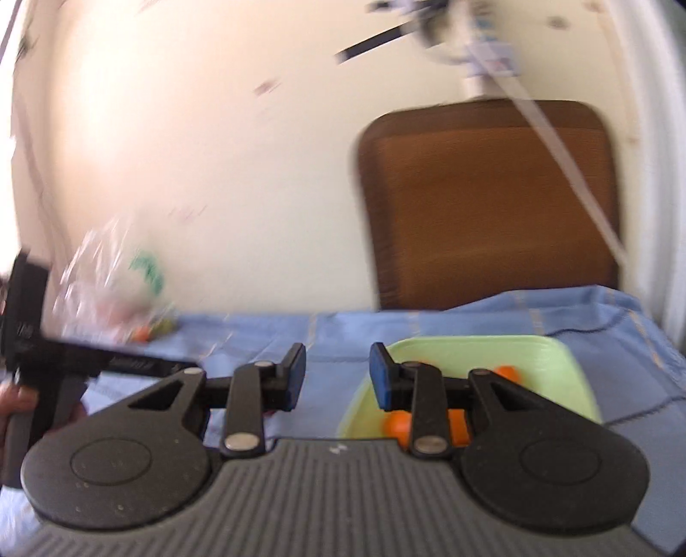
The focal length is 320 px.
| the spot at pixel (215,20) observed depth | 390 mm. |
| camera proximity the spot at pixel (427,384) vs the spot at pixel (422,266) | The spot at pixel (427,384). |
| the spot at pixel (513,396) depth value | 72 mm. |
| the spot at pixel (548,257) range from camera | 361 mm. |
